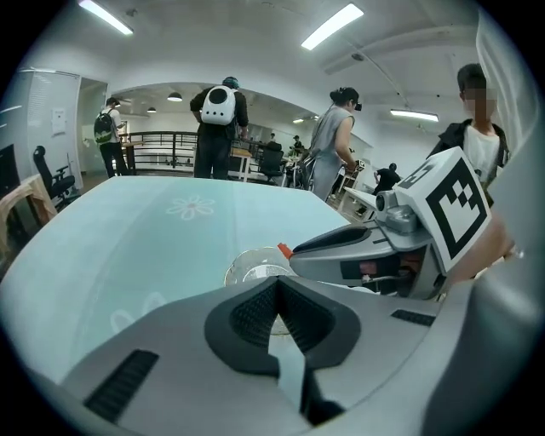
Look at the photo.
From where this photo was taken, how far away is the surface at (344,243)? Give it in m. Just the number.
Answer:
0.102
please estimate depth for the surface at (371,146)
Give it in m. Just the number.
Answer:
3.469
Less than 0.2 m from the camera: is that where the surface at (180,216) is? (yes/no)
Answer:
no
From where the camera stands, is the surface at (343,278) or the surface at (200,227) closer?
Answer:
surface at (343,278)
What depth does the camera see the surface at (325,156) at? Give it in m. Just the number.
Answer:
1.022
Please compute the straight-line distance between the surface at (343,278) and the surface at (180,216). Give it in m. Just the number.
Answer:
0.393
